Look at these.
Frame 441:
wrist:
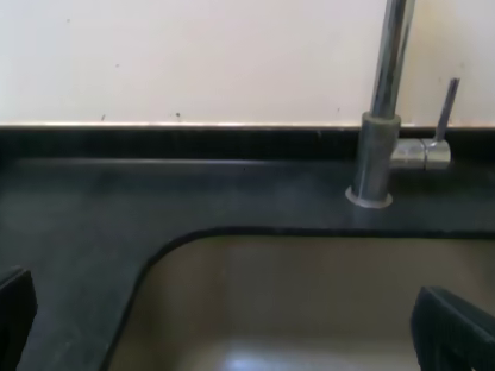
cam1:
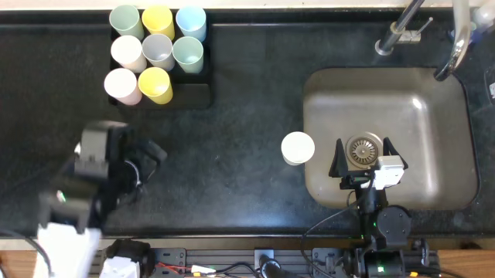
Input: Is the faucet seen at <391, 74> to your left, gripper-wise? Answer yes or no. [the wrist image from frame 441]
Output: No
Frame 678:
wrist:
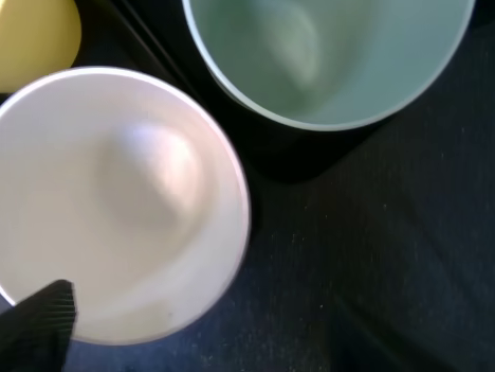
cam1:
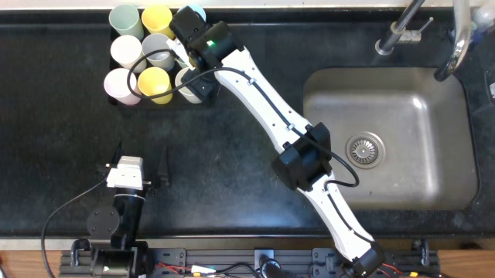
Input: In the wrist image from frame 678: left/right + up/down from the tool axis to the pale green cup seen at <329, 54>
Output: Right 5.8 centimeters / up 5.1 centimeters
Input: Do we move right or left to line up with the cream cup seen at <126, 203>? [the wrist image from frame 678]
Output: Left
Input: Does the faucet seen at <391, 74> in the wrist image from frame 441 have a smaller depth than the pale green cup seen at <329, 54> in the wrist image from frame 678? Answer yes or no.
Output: No
